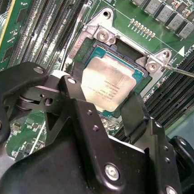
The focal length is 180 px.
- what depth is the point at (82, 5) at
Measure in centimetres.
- 12.4 centimetres
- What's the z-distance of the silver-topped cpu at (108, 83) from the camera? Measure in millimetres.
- 149 millimetres
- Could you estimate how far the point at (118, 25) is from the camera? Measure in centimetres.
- 13.2 centimetres
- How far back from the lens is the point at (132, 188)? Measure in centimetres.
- 6.8 centimetres
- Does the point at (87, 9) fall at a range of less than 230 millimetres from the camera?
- Yes
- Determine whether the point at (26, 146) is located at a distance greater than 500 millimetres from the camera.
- No
